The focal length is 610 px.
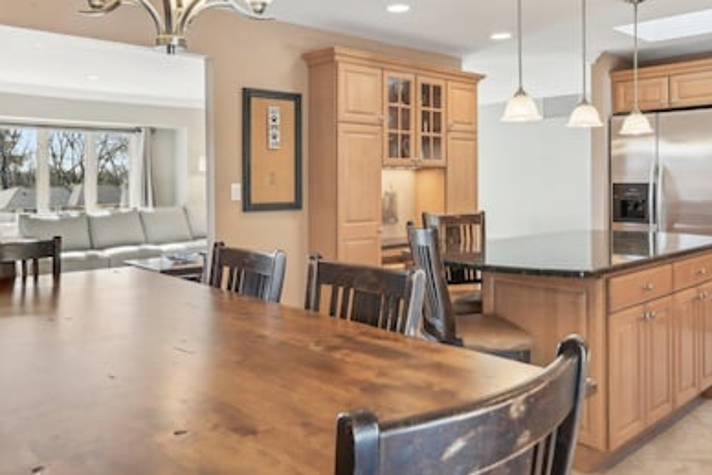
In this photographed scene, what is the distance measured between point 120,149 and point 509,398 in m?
8.69

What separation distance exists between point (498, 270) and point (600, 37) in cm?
312

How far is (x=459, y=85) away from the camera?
5.00 m

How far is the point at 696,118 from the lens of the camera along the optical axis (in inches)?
193

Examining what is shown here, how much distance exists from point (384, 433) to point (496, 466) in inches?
7.8

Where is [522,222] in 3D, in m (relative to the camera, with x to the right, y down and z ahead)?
(1.80, -0.18, 6.70)

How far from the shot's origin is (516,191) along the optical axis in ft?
22.2

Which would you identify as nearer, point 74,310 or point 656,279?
point 74,310

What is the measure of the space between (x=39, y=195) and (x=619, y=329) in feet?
24.6

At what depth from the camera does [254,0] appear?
6.70ft

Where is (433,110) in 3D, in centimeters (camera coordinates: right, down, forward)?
(62, -102, 483)

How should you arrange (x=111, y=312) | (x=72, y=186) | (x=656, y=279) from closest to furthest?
(x=111, y=312)
(x=656, y=279)
(x=72, y=186)

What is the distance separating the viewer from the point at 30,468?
0.86 meters

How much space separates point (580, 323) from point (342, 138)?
219 cm

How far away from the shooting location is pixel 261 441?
948 millimetres

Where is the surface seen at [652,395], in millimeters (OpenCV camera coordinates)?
(1331, 699, 2851)

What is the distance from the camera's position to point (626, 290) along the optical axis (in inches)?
102

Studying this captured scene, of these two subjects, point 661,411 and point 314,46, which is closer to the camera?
point 661,411

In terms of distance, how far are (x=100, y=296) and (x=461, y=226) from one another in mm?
2200

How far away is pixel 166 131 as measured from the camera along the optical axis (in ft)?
29.0

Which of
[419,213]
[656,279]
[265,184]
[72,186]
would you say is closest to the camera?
[656,279]

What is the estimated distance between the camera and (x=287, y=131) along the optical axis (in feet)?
13.9

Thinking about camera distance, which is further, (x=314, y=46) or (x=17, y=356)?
(x=314, y=46)
